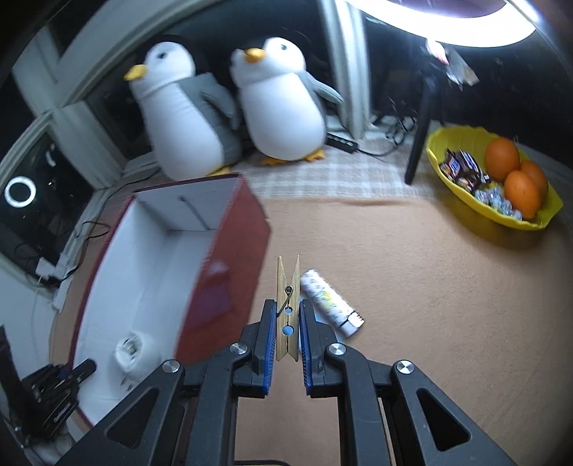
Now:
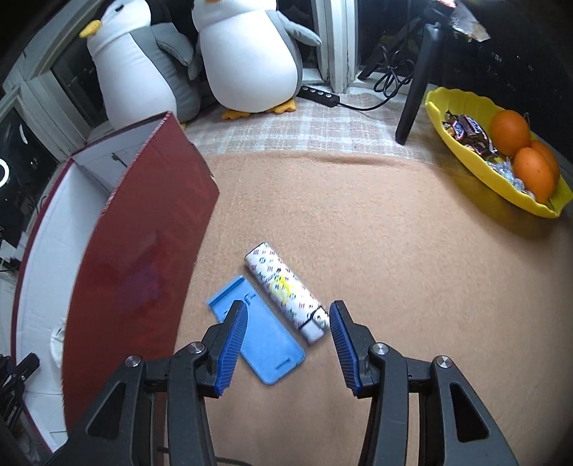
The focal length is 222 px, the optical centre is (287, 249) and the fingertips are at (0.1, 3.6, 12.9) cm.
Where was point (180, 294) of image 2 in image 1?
[247, 308]
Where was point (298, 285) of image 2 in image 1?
[338, 297]
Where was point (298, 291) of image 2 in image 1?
[338, 301]
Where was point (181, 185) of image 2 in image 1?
[250, 228]
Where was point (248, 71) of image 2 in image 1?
[285, 127]
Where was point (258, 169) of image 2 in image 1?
[299, 212]
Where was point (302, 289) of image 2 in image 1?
[341, 300]
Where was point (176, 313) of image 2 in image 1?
[244, 323]
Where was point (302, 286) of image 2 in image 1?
[341, 298]
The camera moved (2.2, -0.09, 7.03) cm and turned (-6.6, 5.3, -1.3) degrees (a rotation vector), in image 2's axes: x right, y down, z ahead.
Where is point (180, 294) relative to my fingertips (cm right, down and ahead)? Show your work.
Match in image 1: (247, 308)
Lens distortion: too large to triangulate
Depth ≈ 16.3 cm
Right of the camera ≈ -8.7 cm
Down from the camera ≈ 3.7 cm
From the fingertips = (right, down, depth) − fingertips = (-8.7, 3.7, 16.3) − (0.1, 3.6, 12.9) = (-8.8, 0.1, 3.4) cm
Between the fingers? no
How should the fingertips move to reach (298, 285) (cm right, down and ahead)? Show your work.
Match in image 1: (338, 297)
Lens distortion: too large to triangulate
Depth ≈ 15.5 cm
Right of the camera = (x − centre x) × depth ÷ focal length = (298 − 287) × 15.5 ÷ 222 = 0.8 cm
Down from the camera = (y − centre y) × depth ÷ focal length = (285 − 249) × 15.5 ÷ 222 = 2.5 cm
From the fingertips = (right, down, depth) − fingertips = (0.8, 2.5, 15.5) − (0.1, 3.6, 12.9) = (0.7, -1.1, 2.6) cm
Between the fingers? no
